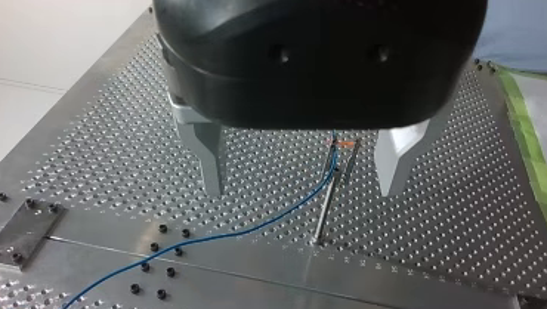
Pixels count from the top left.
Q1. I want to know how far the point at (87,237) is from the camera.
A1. 54.6 cm

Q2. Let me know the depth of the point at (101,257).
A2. 52.6 cm

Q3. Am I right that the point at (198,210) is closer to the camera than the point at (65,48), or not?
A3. yes

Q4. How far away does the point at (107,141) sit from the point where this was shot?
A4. 68.6 cm

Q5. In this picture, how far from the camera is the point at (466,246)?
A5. 60.9 cm

